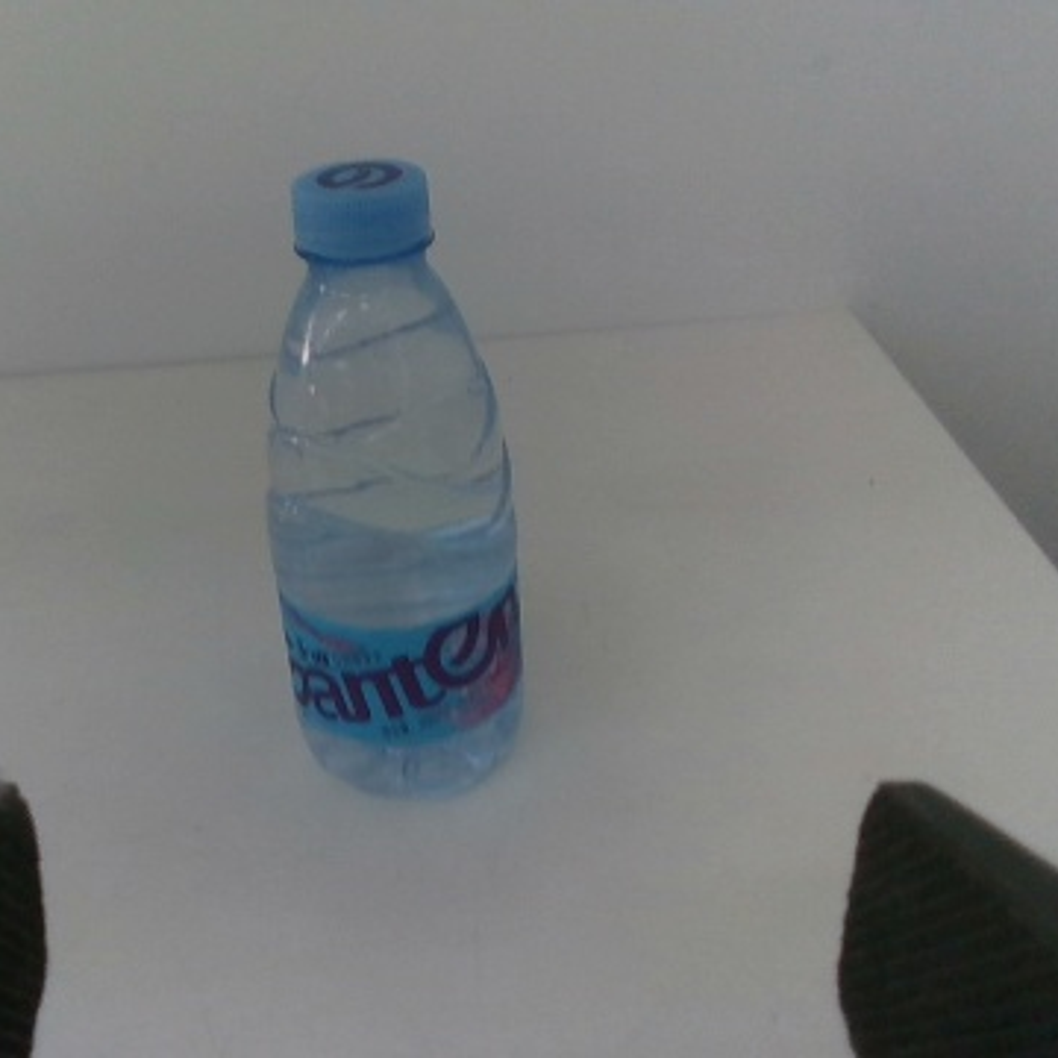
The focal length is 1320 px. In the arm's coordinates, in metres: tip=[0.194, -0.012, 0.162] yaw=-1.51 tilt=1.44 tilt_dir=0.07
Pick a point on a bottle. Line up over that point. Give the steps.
Bottle: at (389, 459)
Spot straight below the gripper: below the picture
Error right in the picture ~ -0.007 m
Error up in the picture ~ 0.200 m
Picture right, in the arm's axes = (cos(yaw), sin(yaw)) = (cos(-1.51), sin(-1.51)) = (0.061, -0.998)
Picture up, in the arm's axes = (-sin(yaw), cos(yaw)) = (0.998, 0.061)
Move = error right * picture right + error up * picture up = -0.007 * (0.061, -0.998) + 0.200 * (0.998, 0.061) = (0.199, 0.019) m
Goal = tip + move = (0.194, -0.012) + (0.199, 0.019) = (0.393, 0.007) m
Distance to move = sqrt(0.199**2 + 0.019**2) = 0.200 m
Lined up before moving (within 0.02 m)? 0.200 >= 0.02, so no
